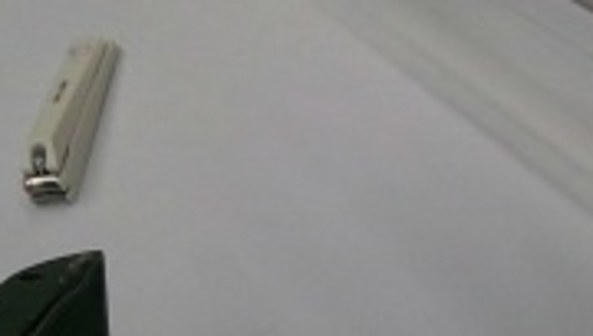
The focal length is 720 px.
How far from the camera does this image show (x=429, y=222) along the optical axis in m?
0.185

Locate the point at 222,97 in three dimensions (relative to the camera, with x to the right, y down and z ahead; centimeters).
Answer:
(-2.3, -2.2, 23.2)

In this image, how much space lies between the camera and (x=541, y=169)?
191 mm

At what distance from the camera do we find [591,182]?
7.31 inches

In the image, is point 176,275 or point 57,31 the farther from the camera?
point 57,31

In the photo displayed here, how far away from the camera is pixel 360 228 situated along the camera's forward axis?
18.8 cm

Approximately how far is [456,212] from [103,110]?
0.394 ft

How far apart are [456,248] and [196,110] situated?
96 millimetres

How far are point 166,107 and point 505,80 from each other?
10.6cm

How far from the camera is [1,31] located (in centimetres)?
27.9

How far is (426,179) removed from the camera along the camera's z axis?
19.5 centimetres

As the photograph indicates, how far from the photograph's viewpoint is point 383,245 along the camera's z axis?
183 millimetres

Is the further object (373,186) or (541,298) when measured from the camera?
(373,186)

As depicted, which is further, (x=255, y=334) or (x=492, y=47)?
(x=492, y=47)

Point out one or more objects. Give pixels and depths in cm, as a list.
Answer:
- clipper (74, 113): 22.3 cm

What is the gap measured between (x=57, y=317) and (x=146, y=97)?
16.4 cm

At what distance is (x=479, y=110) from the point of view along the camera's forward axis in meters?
0.210

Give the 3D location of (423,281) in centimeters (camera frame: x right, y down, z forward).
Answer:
(3.1, 2.8, 17.4)
